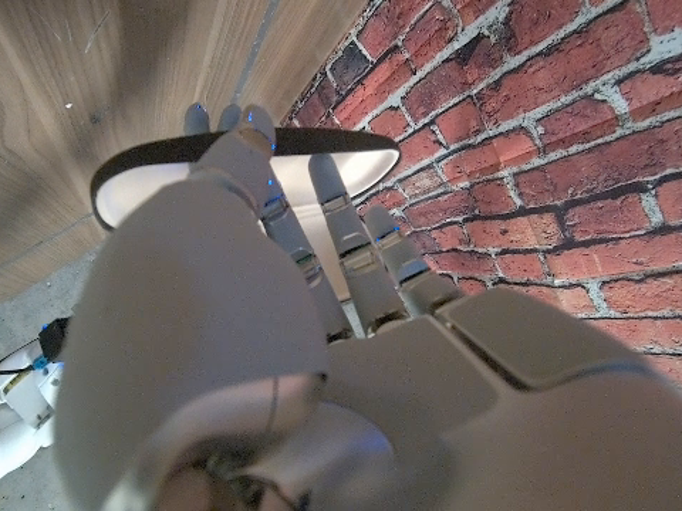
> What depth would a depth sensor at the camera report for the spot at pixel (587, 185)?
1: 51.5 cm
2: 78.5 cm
1
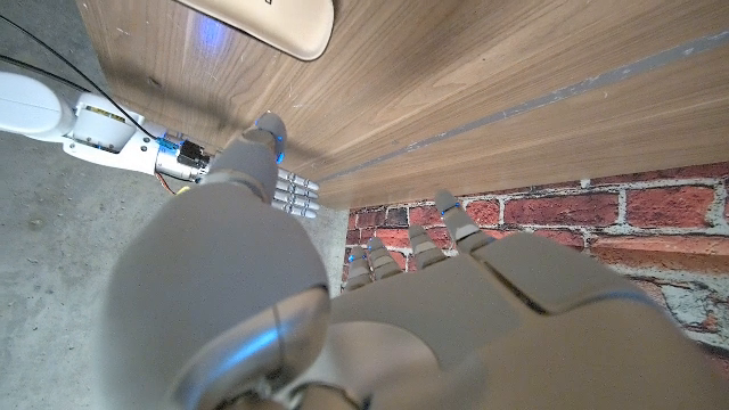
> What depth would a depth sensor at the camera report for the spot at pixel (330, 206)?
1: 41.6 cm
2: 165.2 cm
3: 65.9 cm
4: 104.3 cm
4
